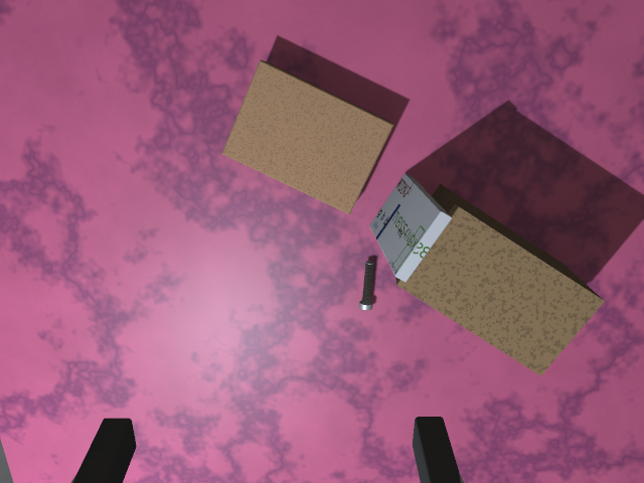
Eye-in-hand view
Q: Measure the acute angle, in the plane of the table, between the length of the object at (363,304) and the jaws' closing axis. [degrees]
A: 86
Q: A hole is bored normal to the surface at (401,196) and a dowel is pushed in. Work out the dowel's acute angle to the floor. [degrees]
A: 13
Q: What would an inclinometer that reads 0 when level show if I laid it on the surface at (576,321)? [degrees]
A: 0
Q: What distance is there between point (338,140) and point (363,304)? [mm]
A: 114
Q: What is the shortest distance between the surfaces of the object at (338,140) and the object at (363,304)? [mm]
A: 37
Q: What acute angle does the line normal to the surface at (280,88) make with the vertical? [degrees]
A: 0
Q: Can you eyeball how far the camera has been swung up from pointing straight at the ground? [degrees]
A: 16
